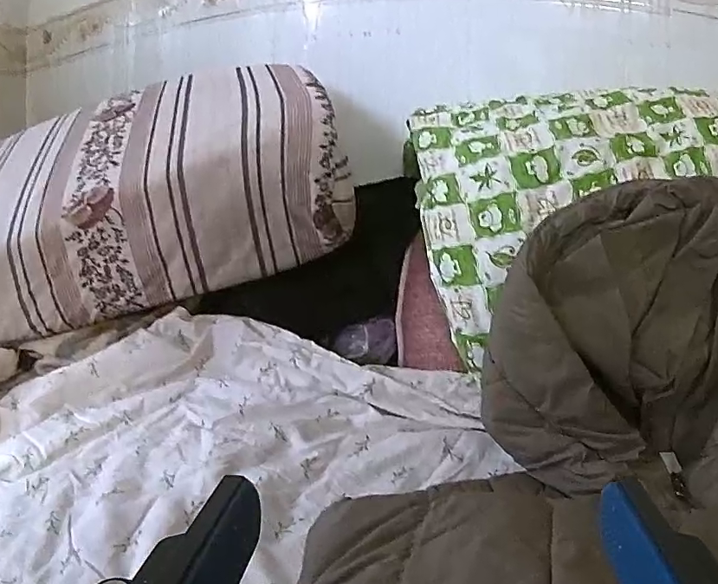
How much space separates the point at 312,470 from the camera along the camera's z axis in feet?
1.39

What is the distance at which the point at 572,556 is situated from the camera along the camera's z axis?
226 mm

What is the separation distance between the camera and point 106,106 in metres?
0.65

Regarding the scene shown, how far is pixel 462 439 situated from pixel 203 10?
776 mm

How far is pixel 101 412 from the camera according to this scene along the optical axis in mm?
482

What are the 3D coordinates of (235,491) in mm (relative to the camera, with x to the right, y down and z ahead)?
(-27, 41, 104)

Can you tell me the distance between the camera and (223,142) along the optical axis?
1.710ft

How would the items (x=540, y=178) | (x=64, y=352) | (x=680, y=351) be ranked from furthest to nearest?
(x=64, y=352), (x=540, y=178), (x=680, y=351)

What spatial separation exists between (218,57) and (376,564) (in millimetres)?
798

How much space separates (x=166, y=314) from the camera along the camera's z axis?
0.57m

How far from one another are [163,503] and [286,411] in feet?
0.49

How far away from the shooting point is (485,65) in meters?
0.71

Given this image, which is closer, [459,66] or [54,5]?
[459,66]

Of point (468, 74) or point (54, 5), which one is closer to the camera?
point (468, 74)

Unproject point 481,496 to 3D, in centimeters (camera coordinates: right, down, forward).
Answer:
(7.1, 12.0, 29.1)

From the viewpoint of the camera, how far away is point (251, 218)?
53.3 cm

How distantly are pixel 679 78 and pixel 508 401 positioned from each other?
604mm

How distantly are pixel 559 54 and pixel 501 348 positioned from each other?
532 millimetres

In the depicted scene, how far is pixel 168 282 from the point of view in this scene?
0.55m

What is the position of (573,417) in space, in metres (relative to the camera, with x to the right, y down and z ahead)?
(0.153, 0.089, 0.352)

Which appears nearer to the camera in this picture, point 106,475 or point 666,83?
point 106,475

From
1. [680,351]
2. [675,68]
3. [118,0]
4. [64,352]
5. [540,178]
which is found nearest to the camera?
[680,351]

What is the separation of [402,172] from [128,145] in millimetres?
394
